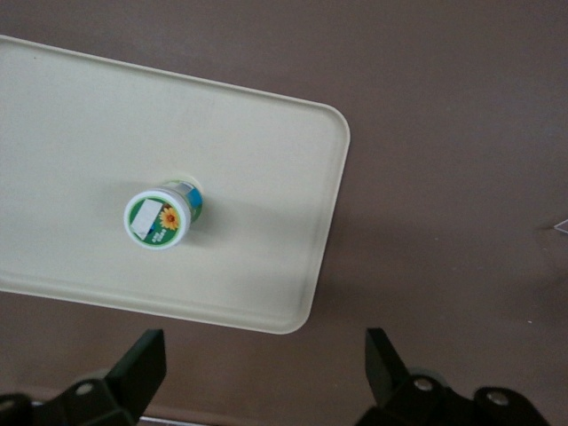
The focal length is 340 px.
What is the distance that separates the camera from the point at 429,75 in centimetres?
36.1

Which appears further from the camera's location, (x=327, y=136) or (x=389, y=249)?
(x=389, y=249)

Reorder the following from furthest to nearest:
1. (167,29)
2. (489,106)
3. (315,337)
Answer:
(315,337), (489,106), (167,29)

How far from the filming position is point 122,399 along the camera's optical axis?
0.105 metres

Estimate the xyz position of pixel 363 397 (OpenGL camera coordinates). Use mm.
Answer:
(99, -243, -448)

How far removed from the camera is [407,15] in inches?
13.65

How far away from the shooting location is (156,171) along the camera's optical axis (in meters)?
0.369

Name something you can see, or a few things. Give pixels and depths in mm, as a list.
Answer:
- green gum (159, 218): 295 mm
- tray (265, 177): 376 mm
- brown table (461, 132): 376 mm

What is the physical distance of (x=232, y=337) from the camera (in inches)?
16.54

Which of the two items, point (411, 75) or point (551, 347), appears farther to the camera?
point (551, 347)

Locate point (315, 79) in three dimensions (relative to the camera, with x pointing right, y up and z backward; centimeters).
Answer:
(2.9, 14.0, -35.7)

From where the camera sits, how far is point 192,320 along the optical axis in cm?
40.8

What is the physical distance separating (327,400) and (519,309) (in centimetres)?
27.3

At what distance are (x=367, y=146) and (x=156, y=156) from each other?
0.751 ft

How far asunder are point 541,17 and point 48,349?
669mm

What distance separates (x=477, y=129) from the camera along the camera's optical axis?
375 millimetres

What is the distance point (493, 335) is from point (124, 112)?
514mm

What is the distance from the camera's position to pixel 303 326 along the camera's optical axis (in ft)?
1.380
